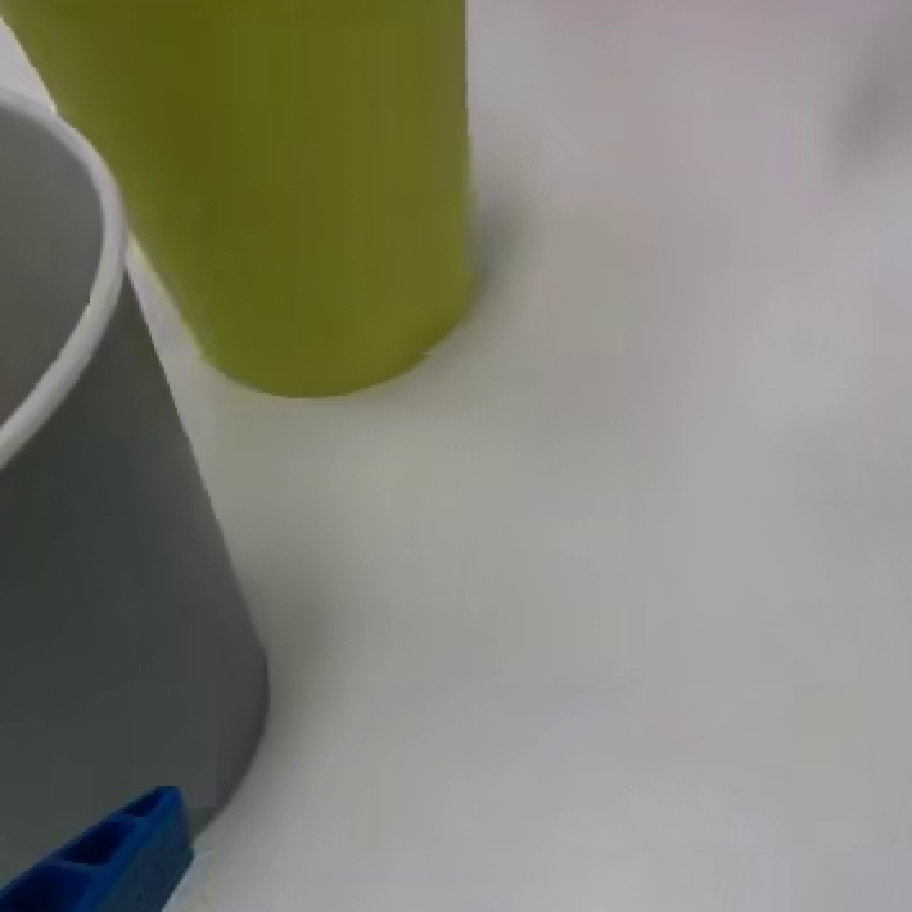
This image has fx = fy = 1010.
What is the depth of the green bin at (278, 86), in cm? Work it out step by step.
Real span ~ 16.8 cm
Opposite edges: (39, 74), (463, 74)
Span in pixels = 463 - 39 = 424 px
Depth = focal length * real span / span in pixels = 1010 * 16.8 / 424 = 40.0 cm
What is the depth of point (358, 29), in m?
0.374
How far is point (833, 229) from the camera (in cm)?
57.3
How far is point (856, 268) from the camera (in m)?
0.554
